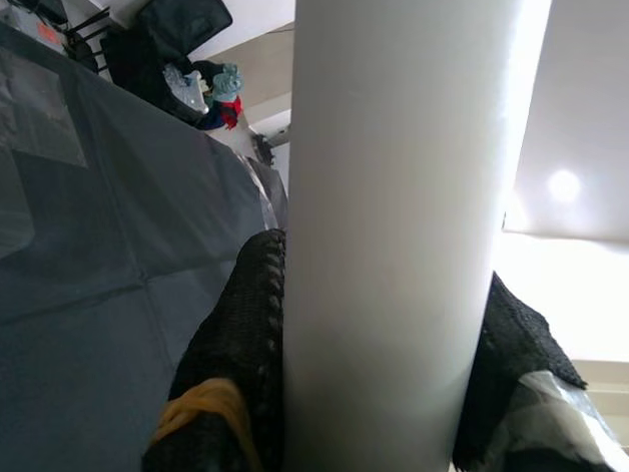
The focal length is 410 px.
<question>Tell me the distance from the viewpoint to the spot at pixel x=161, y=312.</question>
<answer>0.244 m</answer>
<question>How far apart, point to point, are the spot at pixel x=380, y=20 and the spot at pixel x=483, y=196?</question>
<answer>0.027 m</answer>
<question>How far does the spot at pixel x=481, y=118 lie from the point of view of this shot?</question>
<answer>0.054 m</answer>
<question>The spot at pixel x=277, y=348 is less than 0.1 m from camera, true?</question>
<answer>yes</answer>
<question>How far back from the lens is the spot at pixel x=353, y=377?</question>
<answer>0.055 m</answer>
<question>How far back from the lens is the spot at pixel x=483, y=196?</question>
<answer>0.054 m</answer>
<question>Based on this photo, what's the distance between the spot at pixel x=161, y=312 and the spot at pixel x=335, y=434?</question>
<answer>0.210 m</answer>
